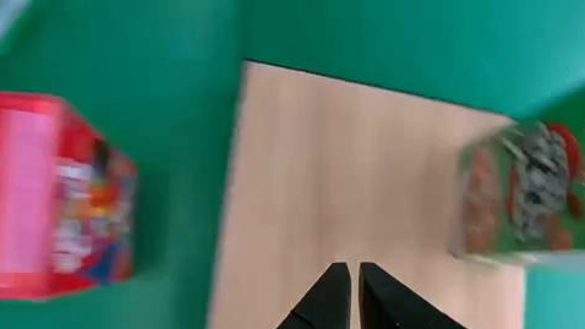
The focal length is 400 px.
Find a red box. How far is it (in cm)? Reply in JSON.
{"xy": [36, 181], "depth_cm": 13.3}
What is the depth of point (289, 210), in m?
0.230
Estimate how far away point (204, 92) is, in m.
0.272
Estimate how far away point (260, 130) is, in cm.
23.1
